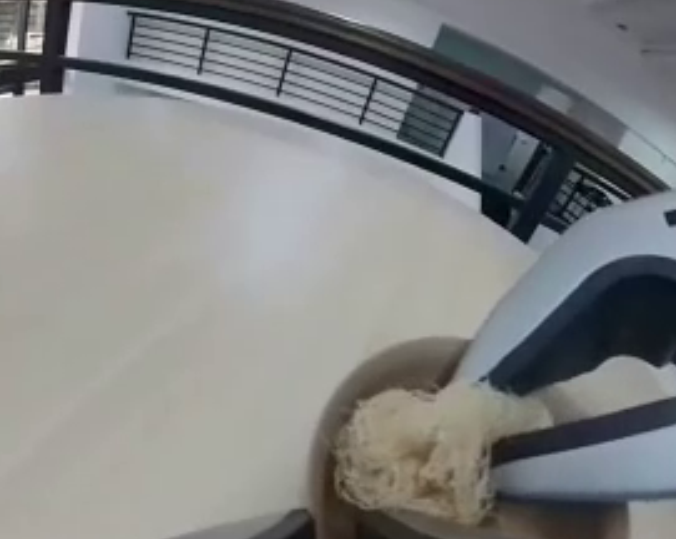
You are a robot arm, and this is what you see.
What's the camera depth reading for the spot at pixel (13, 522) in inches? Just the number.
3.4
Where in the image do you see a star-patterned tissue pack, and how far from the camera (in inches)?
star-patterned tissue pack not visible
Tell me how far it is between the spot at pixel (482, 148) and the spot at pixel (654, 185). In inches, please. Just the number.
184.9
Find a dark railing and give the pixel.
(240, 38)
